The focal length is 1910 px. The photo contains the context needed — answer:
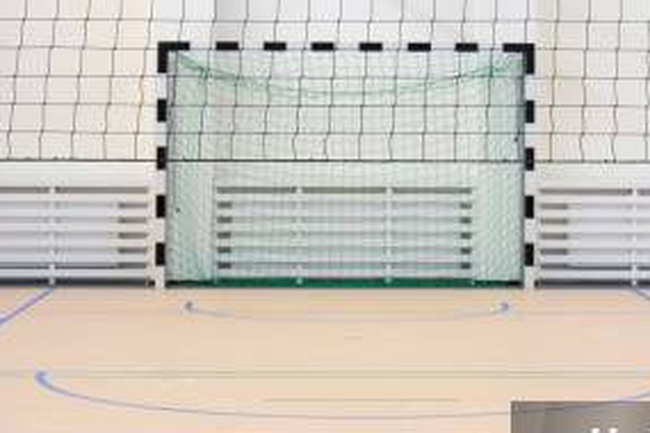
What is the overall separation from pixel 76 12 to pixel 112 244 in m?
1.71

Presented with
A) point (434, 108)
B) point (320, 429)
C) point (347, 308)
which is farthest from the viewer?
point (434, 108)

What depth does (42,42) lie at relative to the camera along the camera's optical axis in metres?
14.1

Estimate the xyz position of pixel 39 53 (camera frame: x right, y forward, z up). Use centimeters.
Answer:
(-209, 1417, 119)

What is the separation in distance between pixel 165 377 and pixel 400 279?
6.38 meters

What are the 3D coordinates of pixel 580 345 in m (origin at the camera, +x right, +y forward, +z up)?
(1.24, 9.24, -0.62)

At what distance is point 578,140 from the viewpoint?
14.3 metres

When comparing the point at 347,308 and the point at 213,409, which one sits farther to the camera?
the point at 347,308

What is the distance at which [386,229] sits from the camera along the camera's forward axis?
46.3 feet

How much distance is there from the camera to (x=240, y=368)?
8212 millimetres

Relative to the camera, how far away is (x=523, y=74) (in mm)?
13681

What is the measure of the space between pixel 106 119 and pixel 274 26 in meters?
1.44

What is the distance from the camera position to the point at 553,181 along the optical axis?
14165 millimetres

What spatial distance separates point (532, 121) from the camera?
13.6 meters

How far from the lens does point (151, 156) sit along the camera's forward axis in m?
14.1

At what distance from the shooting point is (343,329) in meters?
10.3

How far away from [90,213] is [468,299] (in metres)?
3.09

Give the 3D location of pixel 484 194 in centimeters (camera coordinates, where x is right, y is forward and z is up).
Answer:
(117, 1407, 16)

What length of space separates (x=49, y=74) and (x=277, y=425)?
806 cm

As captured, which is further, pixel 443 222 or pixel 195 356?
pixel 443 222

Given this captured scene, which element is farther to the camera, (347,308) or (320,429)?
(347,308)

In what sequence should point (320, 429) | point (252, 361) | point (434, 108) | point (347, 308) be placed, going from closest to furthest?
point (320, 429), point (252, 361), point (347, 308), point (434, 108)

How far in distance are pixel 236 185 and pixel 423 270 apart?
1511mm
